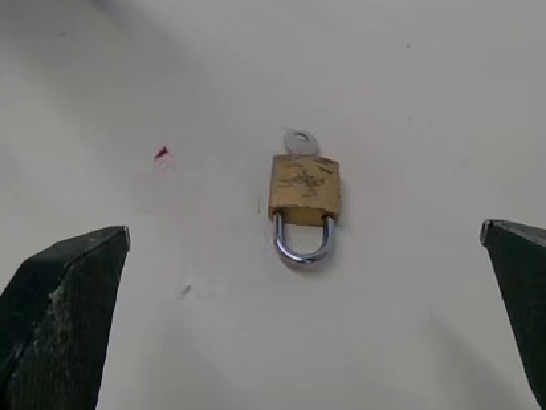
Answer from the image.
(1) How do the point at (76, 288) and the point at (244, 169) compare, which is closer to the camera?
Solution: The point at (76, 288).
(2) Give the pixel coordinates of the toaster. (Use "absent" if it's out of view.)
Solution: absent
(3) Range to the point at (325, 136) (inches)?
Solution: ~7.9 inches.
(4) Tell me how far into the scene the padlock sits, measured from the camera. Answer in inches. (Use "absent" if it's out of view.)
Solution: ~6.8 inches.
